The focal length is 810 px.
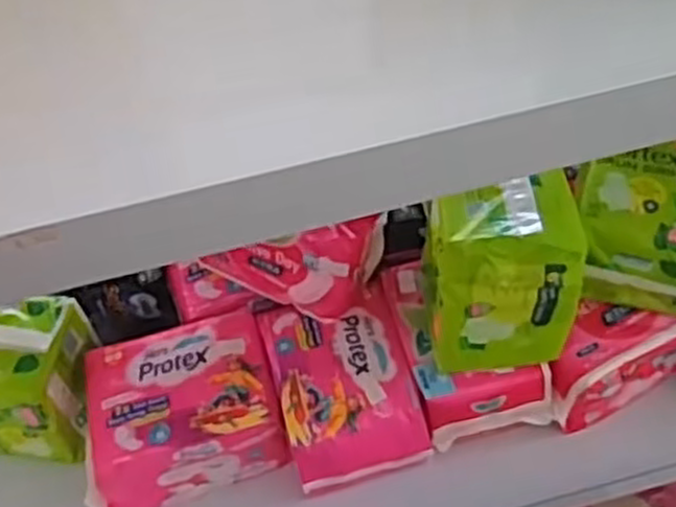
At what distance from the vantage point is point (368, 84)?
0.523 metres

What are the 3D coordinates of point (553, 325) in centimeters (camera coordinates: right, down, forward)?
(14.2, 4.7, 53.3)

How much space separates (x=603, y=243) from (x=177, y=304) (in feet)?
1.062

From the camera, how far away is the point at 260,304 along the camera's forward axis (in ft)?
2.028

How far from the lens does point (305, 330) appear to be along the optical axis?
1.911 ft

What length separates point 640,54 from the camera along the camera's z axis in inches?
17.83

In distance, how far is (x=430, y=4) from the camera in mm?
470

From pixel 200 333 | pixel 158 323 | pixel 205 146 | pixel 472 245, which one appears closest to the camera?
pixel 472 245

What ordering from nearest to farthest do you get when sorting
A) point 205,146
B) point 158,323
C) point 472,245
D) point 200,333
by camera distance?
point 472,245, point 205,146, point 200,333, point 158,323

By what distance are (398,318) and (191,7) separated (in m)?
0.253

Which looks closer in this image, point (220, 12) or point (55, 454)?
point (220, 12)

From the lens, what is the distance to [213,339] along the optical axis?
1.916 feet

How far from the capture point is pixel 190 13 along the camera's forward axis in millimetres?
503

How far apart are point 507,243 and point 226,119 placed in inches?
7.72

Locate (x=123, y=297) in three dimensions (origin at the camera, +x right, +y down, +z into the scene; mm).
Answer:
(-168, 34, 639)

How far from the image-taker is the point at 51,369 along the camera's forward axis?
562 mm

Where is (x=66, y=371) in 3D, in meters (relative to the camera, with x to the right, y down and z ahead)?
(-0.195, 0.084, 0.588)

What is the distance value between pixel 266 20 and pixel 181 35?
55mm

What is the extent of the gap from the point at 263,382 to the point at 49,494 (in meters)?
0.355

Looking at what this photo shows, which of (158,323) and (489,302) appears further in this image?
(158,323)

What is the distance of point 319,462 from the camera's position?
1.807ft

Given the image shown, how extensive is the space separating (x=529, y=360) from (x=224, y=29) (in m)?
0.294
